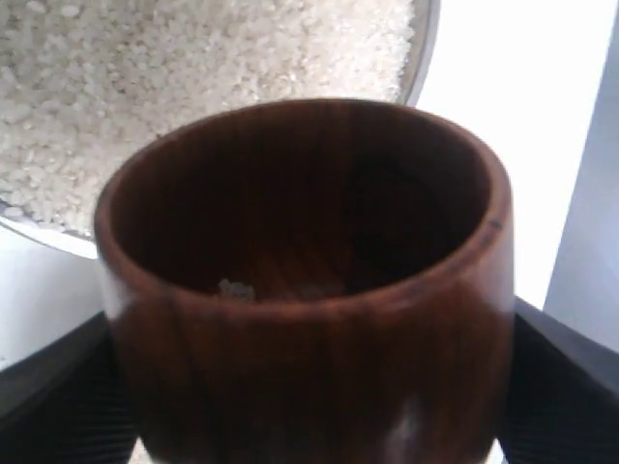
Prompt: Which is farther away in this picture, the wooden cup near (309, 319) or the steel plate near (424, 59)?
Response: Checking the wooden cup near (309, 319) against the steel plate near (424, 59), the farther from the camera turns out to be the steel plate.

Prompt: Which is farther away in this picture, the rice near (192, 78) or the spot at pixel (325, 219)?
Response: Checking the rice near (192, 78) against the spot at pixel (325, 219), the farther from the camera turns out to be the rice near (192, 78).

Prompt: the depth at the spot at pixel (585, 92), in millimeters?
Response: The z-distance from the camera to the spot at pixel (585, 92) is 392 mm.

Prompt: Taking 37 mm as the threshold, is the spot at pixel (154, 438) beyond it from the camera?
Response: yep

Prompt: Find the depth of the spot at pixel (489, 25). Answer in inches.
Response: The spot at pixel (489, 25) has a depth from the camera of 12.3 in.

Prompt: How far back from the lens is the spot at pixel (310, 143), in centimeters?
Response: Along the camera's viewing axis, the spot at pixel (310, 143) is 12.0 cm out.

